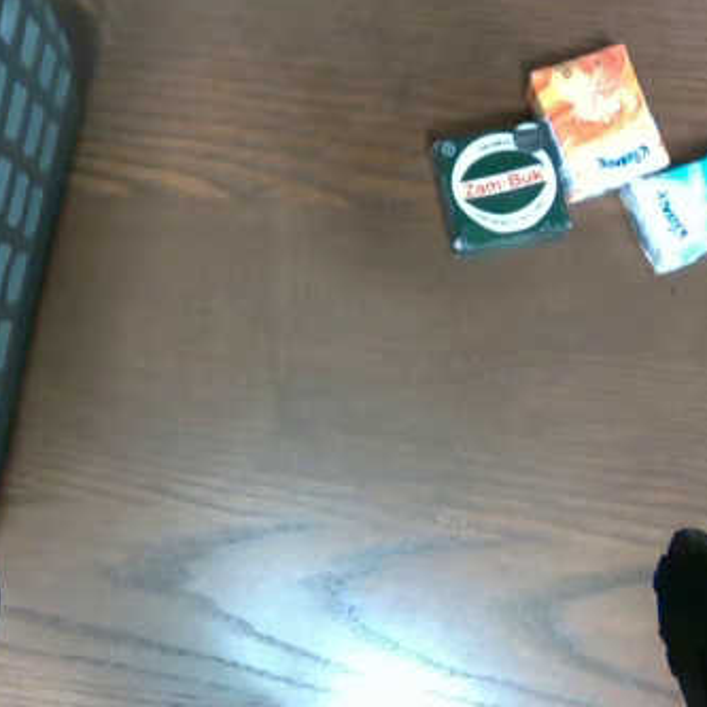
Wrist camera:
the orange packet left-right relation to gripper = right
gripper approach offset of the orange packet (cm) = 31.9
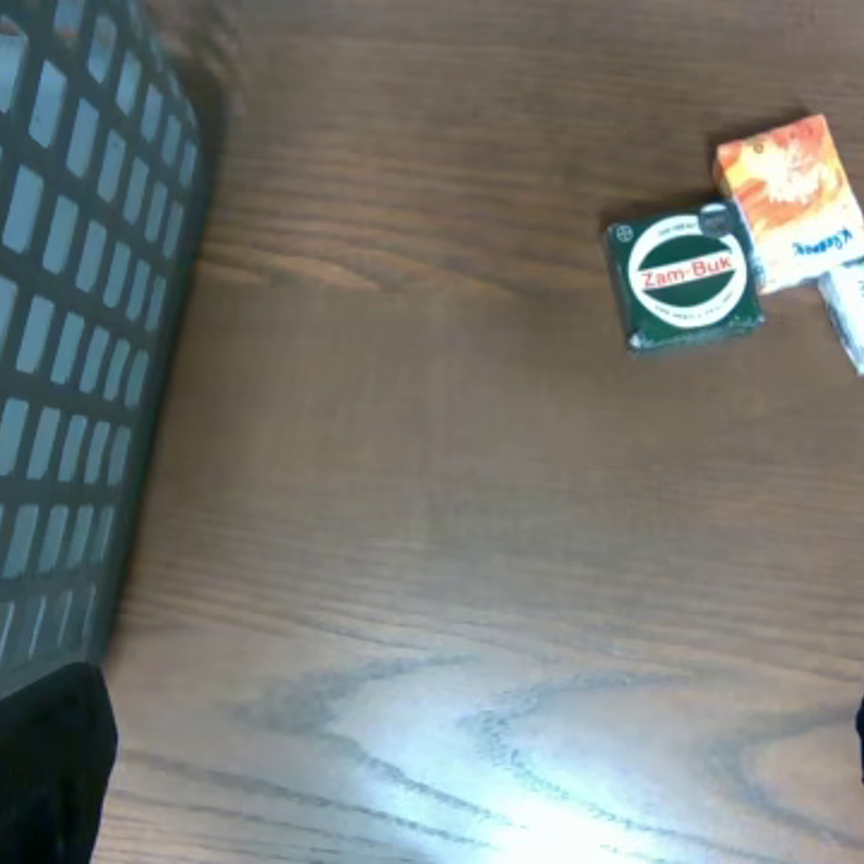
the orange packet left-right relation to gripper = right
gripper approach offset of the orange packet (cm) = 32.0
